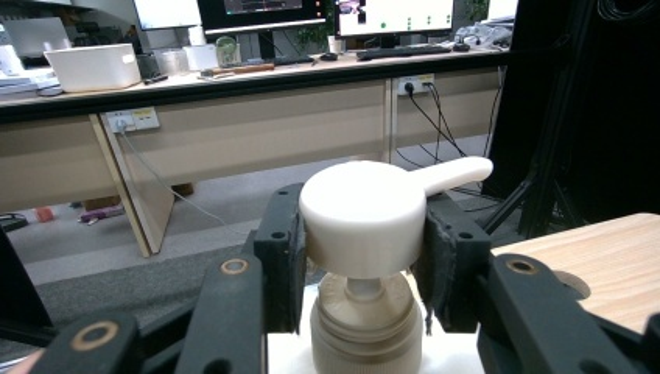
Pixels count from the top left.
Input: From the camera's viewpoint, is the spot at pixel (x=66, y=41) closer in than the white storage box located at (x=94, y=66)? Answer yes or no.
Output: no
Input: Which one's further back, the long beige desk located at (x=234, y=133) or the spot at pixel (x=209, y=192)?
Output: spot at pixel (x=209, y=192)
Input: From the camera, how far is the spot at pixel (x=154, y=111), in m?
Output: 1.27
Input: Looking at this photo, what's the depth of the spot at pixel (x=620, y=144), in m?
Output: 1.08
